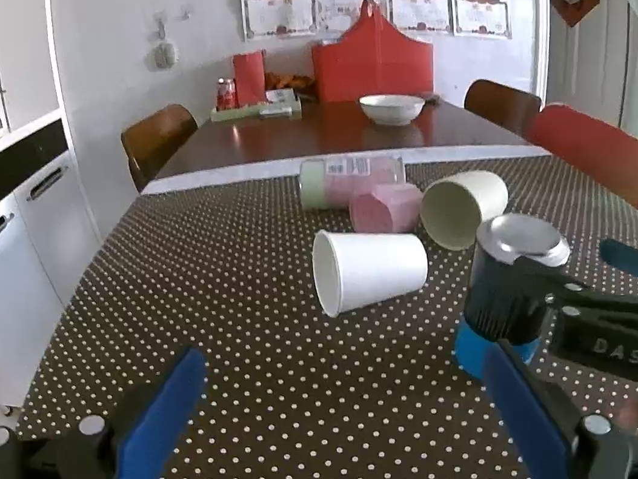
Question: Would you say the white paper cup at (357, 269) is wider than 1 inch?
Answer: yep

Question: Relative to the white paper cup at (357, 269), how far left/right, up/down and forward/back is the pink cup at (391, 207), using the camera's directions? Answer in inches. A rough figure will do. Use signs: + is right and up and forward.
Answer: 2, 2, 4

